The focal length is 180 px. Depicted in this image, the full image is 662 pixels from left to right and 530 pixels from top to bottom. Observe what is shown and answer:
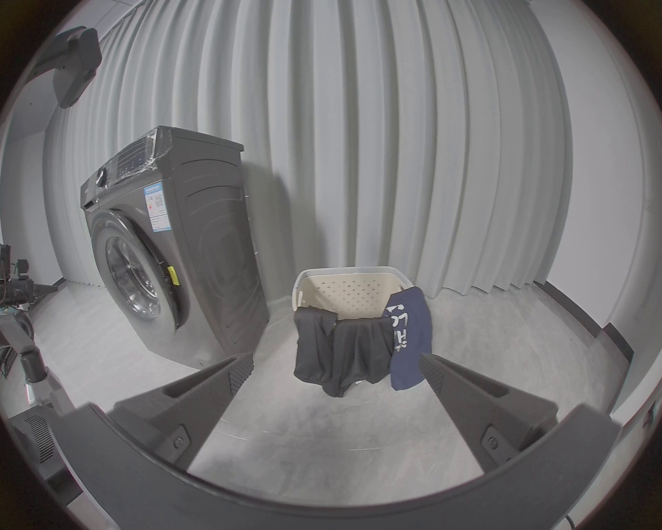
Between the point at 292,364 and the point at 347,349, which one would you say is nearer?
the point at 347,349

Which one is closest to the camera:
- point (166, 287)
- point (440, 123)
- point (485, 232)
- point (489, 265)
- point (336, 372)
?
point (166, 287)

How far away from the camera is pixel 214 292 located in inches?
18.59

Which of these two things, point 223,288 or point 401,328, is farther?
point 223,288

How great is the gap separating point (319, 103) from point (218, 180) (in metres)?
0.58

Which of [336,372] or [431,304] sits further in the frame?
[431,304]

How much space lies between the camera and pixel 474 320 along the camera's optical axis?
2.717 feet

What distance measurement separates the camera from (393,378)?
496 millimetres

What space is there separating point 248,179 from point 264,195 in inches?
4.39

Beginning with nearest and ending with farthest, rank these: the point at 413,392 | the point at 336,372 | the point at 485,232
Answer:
the point at 336,372 → the point at 413,392 → the point at 485,232

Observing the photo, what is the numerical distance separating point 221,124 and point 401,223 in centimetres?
102.8

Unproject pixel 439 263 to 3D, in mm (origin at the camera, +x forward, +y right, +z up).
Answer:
(924, 612, 9)

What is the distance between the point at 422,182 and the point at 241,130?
851 mm

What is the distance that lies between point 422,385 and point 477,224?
88.5cm

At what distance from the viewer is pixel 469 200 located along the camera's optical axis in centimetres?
82.0

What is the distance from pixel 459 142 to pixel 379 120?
1.341 ft

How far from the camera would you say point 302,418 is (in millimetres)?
476

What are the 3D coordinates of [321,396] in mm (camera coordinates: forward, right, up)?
(553, -35, -467)

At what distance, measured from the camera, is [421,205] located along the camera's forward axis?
2.563 ft

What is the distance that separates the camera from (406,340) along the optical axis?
0.46 m

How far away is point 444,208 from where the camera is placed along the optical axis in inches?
31.94

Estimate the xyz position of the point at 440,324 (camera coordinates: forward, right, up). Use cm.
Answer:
(84.2, 58.2, -31.5)

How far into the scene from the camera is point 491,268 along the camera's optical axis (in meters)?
0.95
